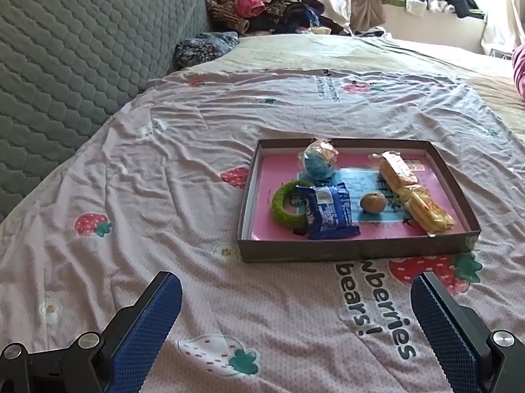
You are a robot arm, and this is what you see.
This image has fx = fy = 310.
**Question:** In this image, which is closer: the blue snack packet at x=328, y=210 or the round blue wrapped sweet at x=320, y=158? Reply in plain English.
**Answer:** Comparing the blue snack packet at x=328, y=210 and the round blue wrapped sweet at x=320, y=158, the smaller distance from the camera belongs to the blue snack packet.

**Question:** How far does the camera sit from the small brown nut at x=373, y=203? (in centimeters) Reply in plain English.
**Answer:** The range from the camera to the small brown nut at x=373, y=203 is 39.9 cm.

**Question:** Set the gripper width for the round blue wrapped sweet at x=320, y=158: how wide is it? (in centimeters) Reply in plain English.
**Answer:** The round blue wrapped sweet at x=320, y=158 is roughly 6.4 cm across.

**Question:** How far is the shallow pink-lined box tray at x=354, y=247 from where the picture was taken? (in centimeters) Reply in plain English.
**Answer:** Along the camera's viewing axis, the shallow pink-lined box tray at x=354, y=247 is 34.8 cm out.

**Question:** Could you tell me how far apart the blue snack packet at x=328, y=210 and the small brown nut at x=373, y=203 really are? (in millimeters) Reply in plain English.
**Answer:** Measured in 3D, the distance from the blue snack packet at x=328, y=210 to the small brown nut at x=373, y=203 is 68 mm.

